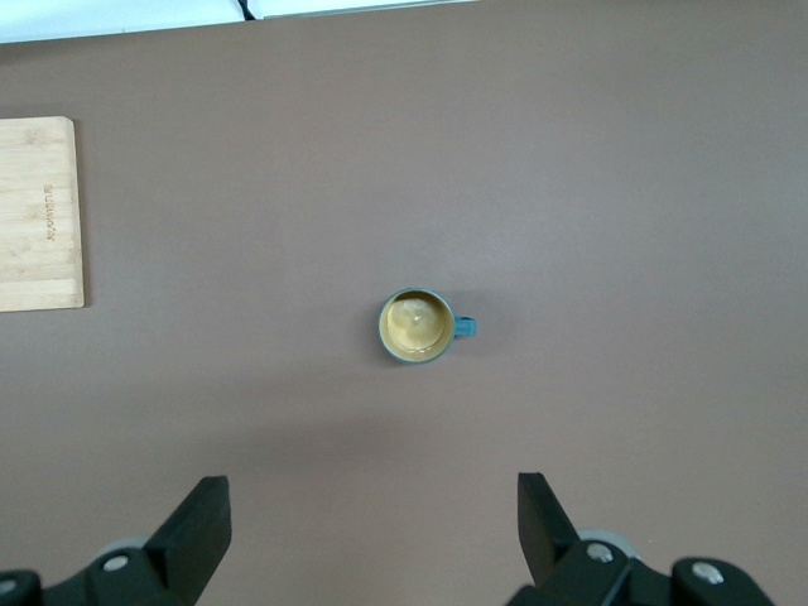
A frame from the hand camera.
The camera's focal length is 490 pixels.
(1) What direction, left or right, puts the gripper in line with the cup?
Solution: right
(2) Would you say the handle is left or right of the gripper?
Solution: right
